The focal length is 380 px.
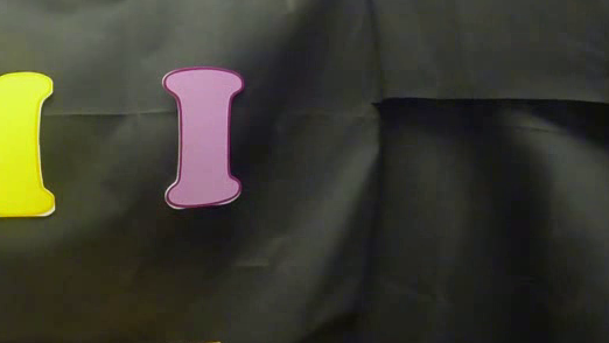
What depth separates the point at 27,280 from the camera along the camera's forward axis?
1.820 ft

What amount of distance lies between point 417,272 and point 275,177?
40.0 centimetres

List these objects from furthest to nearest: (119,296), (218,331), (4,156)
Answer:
(218,331) > (119,296) > (4,156)

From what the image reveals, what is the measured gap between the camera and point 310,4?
0.852 meters

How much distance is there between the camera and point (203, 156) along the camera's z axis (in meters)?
0.743

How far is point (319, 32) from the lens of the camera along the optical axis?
87.0 centimetres

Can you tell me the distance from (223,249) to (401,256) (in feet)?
1.340

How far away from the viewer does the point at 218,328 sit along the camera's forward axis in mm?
801

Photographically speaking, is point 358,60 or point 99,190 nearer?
point 99,190

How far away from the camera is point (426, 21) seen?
763mm

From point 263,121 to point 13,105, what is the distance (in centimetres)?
52.2

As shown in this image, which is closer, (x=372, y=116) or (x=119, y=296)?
(x=119, y=296)

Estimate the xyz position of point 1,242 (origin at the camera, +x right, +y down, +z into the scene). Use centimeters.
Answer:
(-56.3, 15.1, 52.4)

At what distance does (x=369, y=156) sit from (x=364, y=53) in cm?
28.7

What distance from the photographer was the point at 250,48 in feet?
2.587

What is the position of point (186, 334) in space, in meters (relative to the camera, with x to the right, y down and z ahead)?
(-0.249, 0.430, 0.760)

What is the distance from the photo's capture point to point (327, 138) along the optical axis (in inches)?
35.30

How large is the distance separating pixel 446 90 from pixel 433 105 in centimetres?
6.2

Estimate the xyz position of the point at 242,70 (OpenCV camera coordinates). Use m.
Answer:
(-0.122, -0.248, 0.781)

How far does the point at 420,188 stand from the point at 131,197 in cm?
61.3

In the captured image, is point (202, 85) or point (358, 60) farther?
point (358, 60)

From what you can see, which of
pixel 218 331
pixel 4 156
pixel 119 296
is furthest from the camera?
pixel 218 331

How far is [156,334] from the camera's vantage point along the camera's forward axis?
721mm
